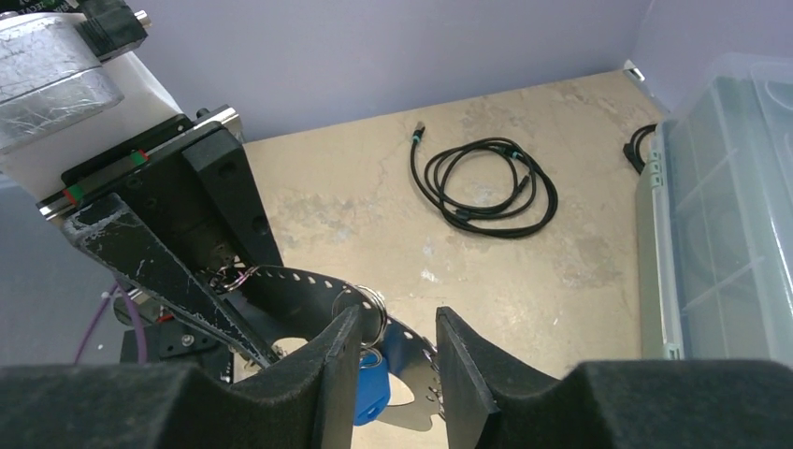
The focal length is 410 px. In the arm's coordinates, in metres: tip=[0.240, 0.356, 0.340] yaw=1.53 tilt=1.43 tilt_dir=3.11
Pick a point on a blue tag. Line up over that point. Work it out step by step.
Blue tag: pixel (372, 397)
Spot straight below the gripper: (416, 438)
Offset right in the picture ≈ -0.014 m
Offset up in the picture ≈ -0.024 m (measured in the arm's xy plane; from this camera angle, the point appears above the landing spot)
Picture right, in the arm's axes = (cos(yaw), sin(yaw)) = (cos(1.53), sin(1.53)) = (0.041, 0.999)
Picture up, in the arm's axes = (-sin(yaw), cos(yaw)) = (-0.999, 0.041)
Move = offset right × picture right + offset up × picture up = -0.014 × (0.041, 0.999) + (-0.024) × (-0.999, 0.041) = (0.023, -0.015) m
New position = tip + move = (0.240, 0.356) + (0.023, -0.015) = (0.263, 0.341) m
Distance to move = √(0.023² + (-0.015)²) = 0.027 m
Lined up to begin with (within 0.02 m)? 0.027 ≥ 0.02, so no
